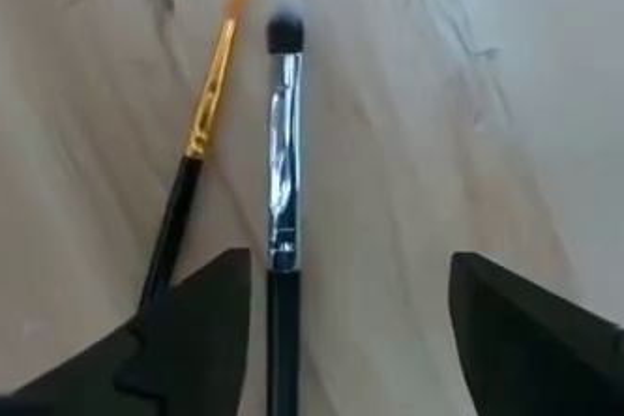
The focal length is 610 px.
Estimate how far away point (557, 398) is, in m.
0.070
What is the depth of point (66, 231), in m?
0.122
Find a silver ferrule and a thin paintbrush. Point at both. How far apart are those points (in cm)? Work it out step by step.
Silver ferrule: at (287, 62), depth ≈ 11.6 cm
Thin paintbrush: at (167, 246), depth ≈ 12.0 cm
Offset in the image plane ≈ 4.2 cm
Depth offset = 12.0 − 11.6 = 0.4 cm
Distance = √(offset in the image plane² + depth offset²) = √(4.2² + 0.4²) = 4.2 cm
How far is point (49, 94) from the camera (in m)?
0.119
